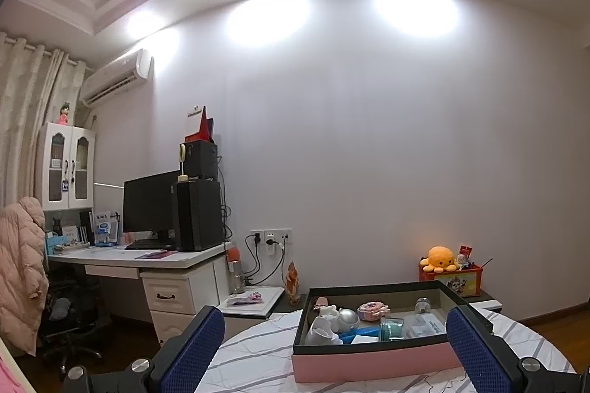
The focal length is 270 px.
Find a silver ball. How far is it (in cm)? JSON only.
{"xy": [347, 319], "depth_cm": 43.2}
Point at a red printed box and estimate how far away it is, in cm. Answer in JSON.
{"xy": [459, 281], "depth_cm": 130.6}
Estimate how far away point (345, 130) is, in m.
1.48
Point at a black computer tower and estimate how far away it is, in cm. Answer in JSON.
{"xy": [200, 215], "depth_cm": 127.6}
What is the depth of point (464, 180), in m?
1.47
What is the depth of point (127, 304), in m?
1.74
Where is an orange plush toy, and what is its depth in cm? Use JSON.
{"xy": [441, 258], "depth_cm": 131.4}
